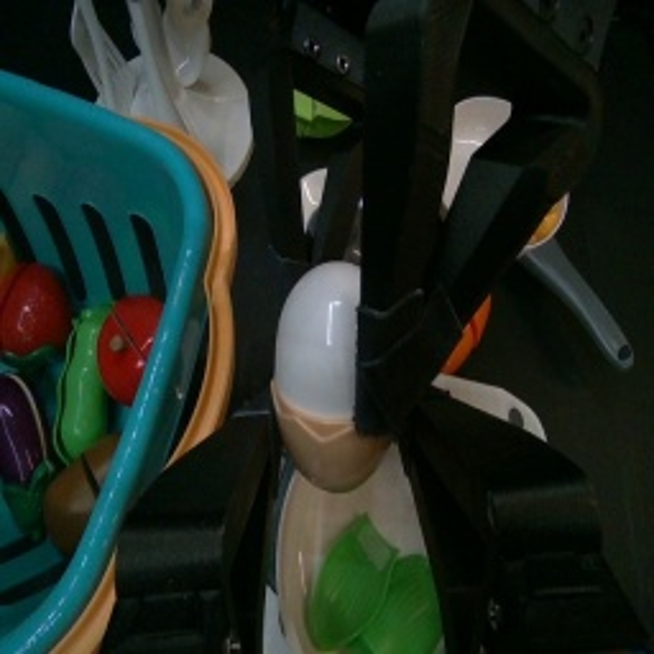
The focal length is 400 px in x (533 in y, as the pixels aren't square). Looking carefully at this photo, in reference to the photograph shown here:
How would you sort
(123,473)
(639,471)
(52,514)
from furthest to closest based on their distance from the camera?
(639,471), (52,514), (123,473)

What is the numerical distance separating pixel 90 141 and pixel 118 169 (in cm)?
1.6

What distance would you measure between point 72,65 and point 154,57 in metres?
0.12

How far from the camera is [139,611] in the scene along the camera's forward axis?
6.9 cm

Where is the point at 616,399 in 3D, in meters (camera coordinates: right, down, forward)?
(0.231, 0.042, 0.318)

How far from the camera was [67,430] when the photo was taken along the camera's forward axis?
0.811ft

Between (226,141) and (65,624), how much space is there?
30.5 cm

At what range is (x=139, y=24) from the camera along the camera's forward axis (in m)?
0.31

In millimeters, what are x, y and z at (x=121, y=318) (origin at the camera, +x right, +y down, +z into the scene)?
(-127, -5, 244)

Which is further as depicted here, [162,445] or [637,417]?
[637,417]

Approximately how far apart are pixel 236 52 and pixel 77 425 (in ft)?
0.99

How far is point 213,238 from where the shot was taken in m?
0.18

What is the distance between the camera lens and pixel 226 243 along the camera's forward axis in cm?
18.6

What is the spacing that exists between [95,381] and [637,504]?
38.7 cm

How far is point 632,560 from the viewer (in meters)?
0.28

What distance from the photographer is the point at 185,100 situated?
0.35 metres

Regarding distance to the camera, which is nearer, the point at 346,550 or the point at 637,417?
the point at 346,550

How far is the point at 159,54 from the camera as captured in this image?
1.067 feet

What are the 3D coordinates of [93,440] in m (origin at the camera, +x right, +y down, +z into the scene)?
(-0.147, 0.052, 0.248)

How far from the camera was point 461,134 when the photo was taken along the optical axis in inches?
14.87

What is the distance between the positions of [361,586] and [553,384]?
0.20 m

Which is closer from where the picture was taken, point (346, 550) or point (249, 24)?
point (346, 550)

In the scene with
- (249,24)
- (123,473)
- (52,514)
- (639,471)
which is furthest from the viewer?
(249,24)
